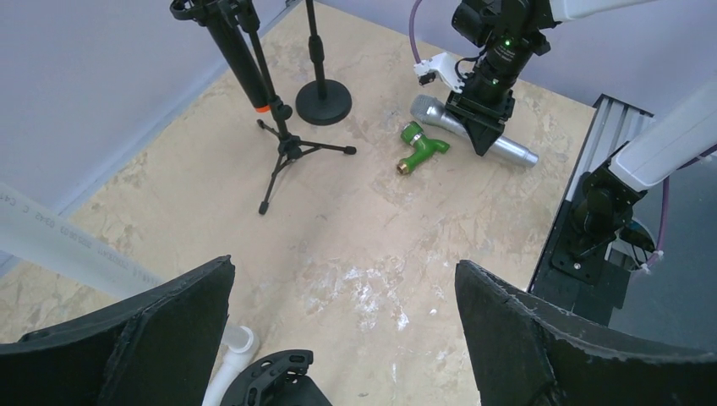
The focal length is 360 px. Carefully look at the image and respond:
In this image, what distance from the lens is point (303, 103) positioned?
70.1 centimetres

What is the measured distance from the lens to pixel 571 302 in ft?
1.745

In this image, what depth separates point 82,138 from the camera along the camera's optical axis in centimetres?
60.1

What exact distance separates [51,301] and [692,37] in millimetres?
1076

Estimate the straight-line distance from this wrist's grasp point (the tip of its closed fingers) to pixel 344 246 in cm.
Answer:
43.4

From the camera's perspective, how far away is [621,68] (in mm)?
667

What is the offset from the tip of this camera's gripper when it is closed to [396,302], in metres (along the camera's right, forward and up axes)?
(0.055, 0.390, -0.118)

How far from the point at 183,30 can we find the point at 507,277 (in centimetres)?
72.0

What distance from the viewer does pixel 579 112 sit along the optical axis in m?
0.712

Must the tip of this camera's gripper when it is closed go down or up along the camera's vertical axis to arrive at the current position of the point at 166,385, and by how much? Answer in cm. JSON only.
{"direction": "down", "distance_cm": 2.3}

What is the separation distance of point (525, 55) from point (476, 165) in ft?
0.706

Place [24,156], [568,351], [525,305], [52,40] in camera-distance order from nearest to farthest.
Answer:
1. [568,351]
2. [525,305]
3. [52,40]
4. [24,156]

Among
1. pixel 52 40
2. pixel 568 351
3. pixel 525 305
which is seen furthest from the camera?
pixel 52 40

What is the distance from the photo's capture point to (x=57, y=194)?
608mm

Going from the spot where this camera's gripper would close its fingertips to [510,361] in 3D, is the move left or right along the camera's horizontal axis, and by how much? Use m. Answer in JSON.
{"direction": "right", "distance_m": 0.046}

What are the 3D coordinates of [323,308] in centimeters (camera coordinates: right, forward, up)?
(-6.0, 53.4, -15.0)

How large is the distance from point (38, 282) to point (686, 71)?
1.109 meters

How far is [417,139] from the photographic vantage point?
645mm

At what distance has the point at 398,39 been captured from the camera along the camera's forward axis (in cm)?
80.9

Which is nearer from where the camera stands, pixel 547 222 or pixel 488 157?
pixel 547 222

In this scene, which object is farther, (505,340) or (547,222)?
(547,222)

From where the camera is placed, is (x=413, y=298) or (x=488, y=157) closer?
(x=413, y=298)

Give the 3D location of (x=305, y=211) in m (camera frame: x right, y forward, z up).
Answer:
(-0.098, 0.609, -0.008)

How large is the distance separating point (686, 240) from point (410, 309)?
1.513 ft

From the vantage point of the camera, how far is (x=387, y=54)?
30.93 inches

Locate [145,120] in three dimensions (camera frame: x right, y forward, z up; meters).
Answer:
(-0.417, 0.688, 0.163)

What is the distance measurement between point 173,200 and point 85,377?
617 millimetres
